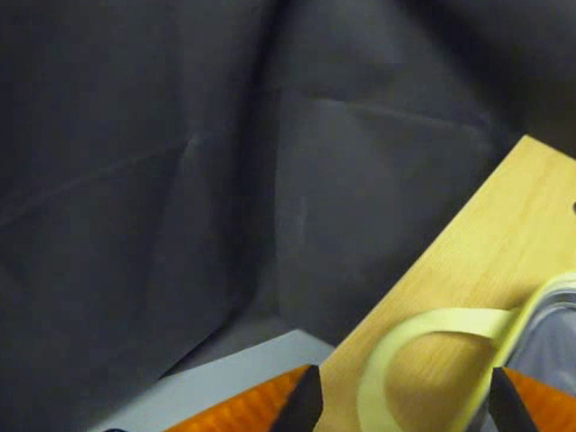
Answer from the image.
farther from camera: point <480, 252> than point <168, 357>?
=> nope
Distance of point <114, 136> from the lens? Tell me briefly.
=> 46.5 centimeters.
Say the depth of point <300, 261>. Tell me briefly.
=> 82.1 centimeters, roughly.
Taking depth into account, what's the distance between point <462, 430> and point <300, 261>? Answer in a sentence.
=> It comes to 67.0 centimeters.
